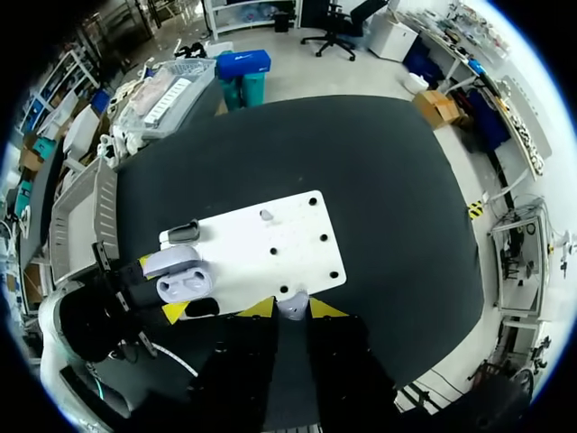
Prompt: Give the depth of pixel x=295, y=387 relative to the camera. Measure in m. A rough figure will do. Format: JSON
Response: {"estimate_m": 0.26}

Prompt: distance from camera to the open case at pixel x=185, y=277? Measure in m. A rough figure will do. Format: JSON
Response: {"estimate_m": 0.12}

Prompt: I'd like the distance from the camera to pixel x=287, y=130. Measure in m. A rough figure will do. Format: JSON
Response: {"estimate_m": 0.34}

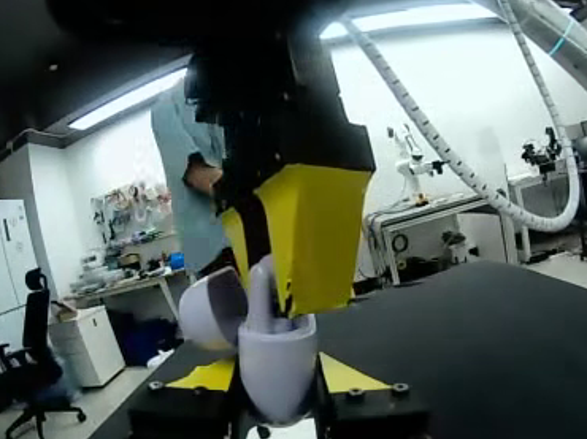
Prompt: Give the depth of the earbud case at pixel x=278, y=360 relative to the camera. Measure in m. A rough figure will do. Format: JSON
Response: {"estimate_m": 0.09}

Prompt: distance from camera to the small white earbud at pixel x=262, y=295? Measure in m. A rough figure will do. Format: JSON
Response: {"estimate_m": 0.10}

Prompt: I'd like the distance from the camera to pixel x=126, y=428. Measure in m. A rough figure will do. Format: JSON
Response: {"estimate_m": 0.32}

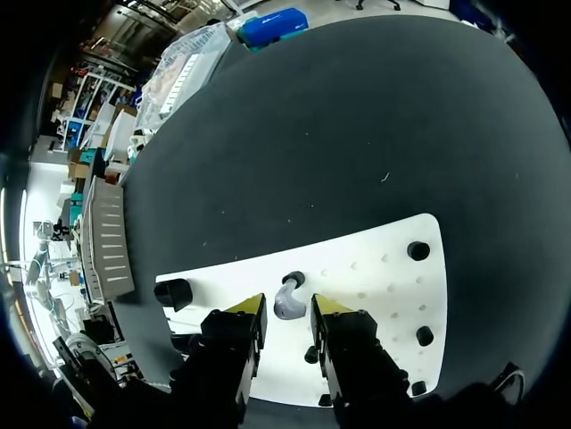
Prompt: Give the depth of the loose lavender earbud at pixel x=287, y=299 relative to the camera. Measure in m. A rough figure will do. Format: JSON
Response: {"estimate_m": 0.09}

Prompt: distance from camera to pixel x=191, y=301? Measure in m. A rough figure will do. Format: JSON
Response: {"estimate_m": 0.16}

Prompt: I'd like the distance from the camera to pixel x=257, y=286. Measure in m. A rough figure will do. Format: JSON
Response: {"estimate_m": 0.14}

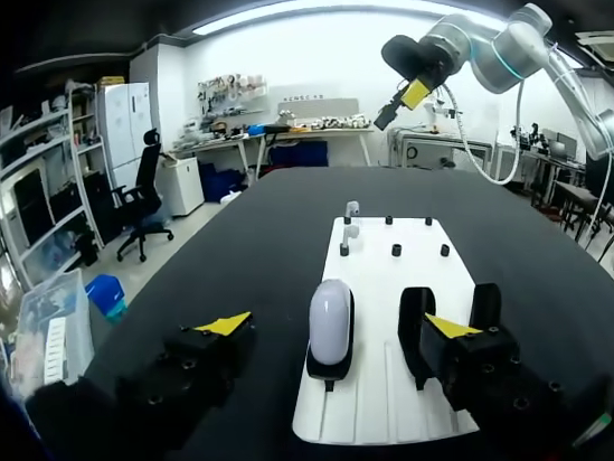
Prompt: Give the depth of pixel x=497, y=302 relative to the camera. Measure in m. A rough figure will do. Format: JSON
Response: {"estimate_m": 0.13}

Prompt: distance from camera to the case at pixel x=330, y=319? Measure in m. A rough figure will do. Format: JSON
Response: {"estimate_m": 0.12}

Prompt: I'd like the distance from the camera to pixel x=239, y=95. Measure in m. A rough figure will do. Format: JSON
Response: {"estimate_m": 2.85}

